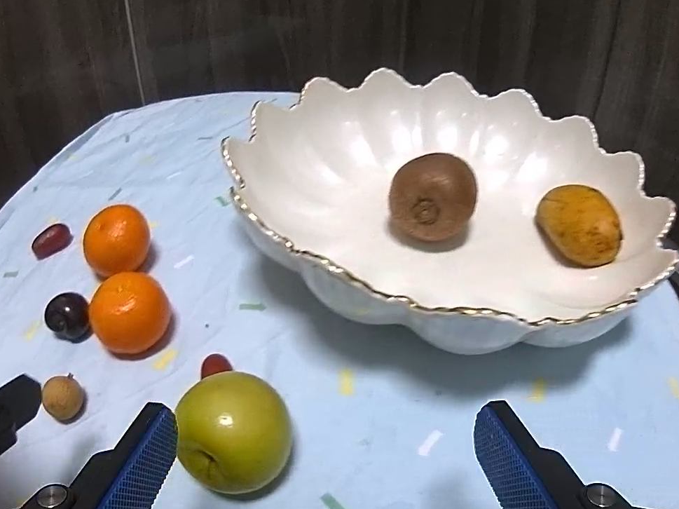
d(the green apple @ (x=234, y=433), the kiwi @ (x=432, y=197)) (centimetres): 16.9
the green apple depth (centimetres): 14.4
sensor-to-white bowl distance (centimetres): 31.9
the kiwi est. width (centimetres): 5.3
